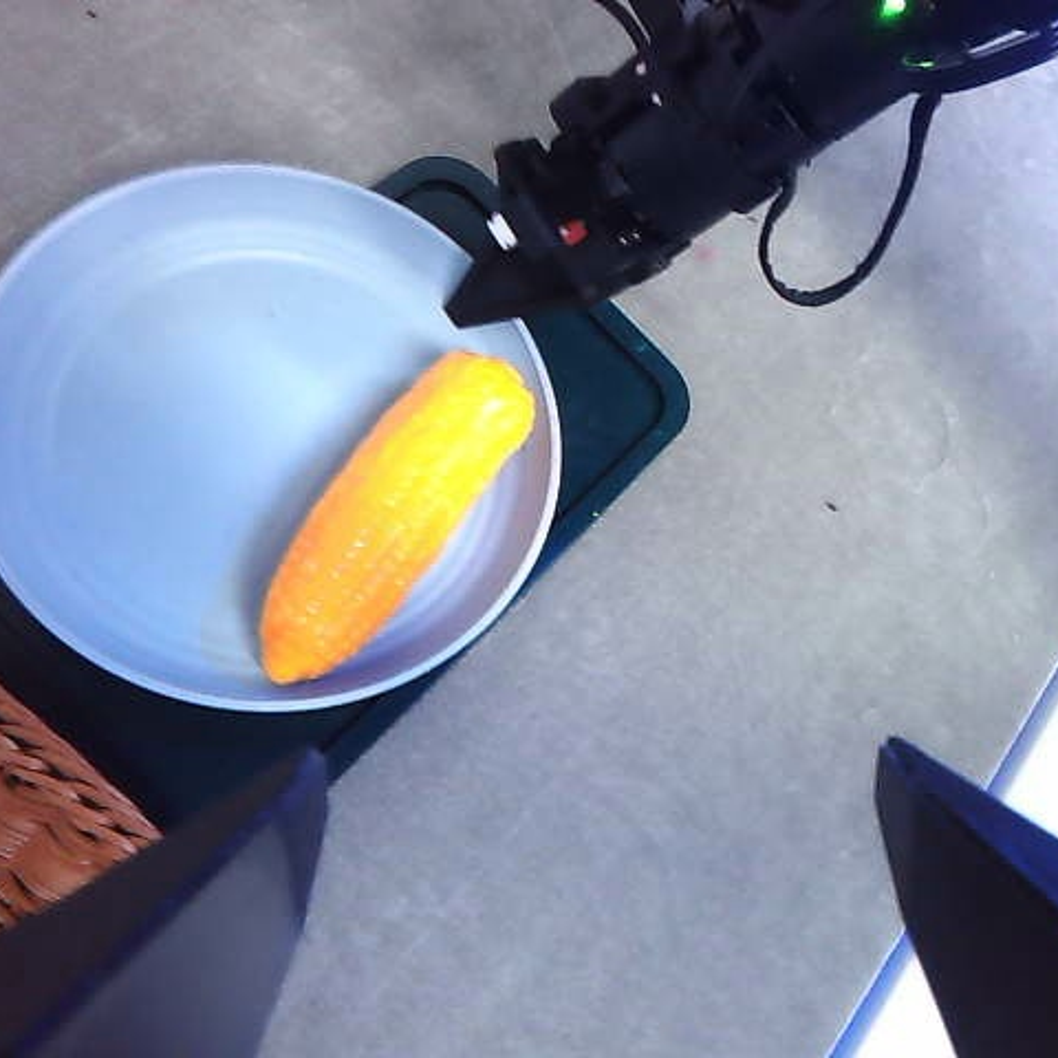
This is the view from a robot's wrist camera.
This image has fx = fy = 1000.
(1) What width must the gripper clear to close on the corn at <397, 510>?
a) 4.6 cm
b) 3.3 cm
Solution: a
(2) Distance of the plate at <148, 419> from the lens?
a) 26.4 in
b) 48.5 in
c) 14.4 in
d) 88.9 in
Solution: c
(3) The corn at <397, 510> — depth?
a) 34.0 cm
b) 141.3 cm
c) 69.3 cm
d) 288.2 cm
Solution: a
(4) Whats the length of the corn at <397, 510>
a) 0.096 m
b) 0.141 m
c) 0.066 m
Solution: b
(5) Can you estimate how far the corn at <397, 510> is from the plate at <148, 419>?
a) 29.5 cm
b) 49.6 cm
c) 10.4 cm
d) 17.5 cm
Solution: c
